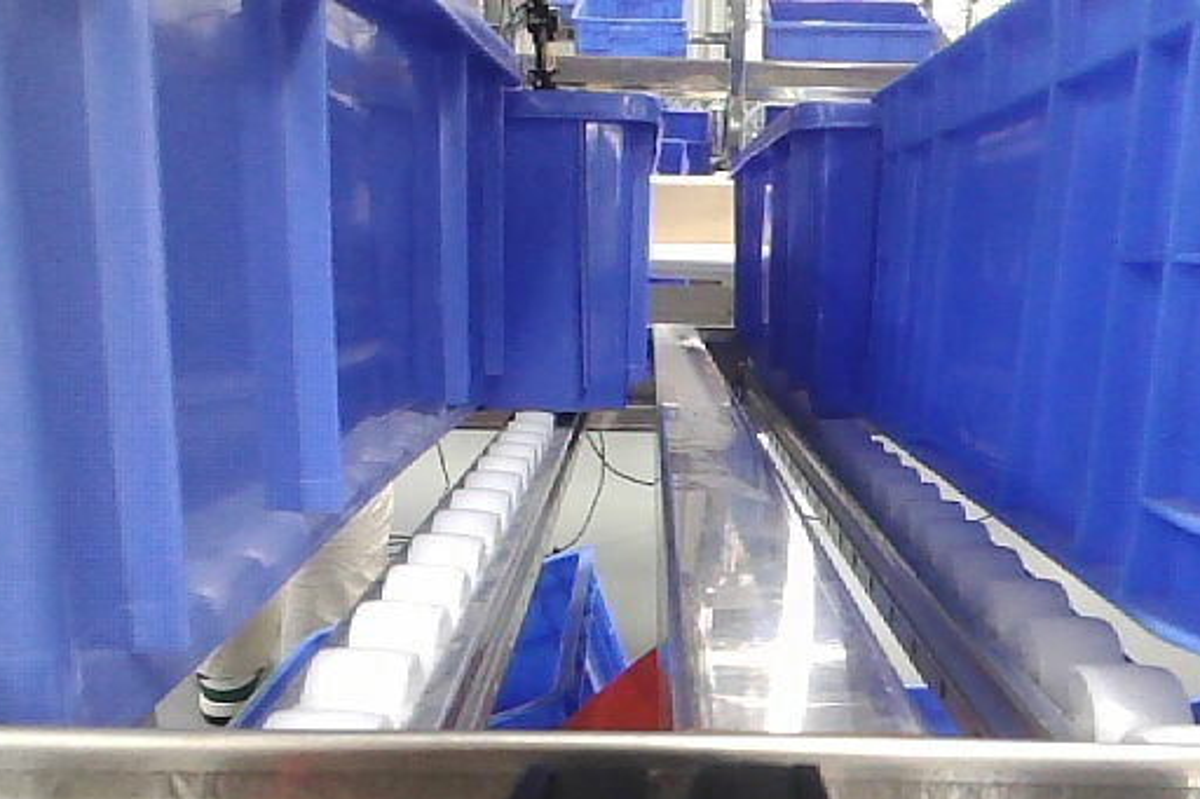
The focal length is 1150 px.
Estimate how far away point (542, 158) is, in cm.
64.8
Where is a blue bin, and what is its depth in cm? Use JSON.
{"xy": [577, 146], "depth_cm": 64.7}
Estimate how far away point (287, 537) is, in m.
0.320
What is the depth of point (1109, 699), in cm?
27.0
